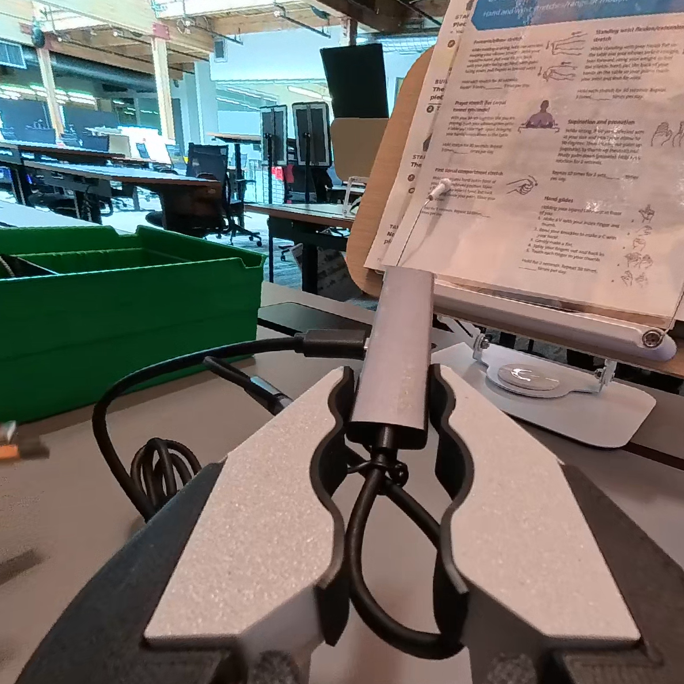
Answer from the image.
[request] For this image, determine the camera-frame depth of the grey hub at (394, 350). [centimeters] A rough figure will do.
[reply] Its depth is about 15 centimeters.
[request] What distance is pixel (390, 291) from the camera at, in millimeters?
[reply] 182 millimeters, roughly.
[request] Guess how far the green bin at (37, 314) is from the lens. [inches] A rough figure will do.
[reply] Around 13 inches.
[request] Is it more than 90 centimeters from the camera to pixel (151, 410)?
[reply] no
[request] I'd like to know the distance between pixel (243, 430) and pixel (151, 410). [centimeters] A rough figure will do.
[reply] ~8 centimeters
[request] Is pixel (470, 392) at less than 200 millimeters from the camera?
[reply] yes
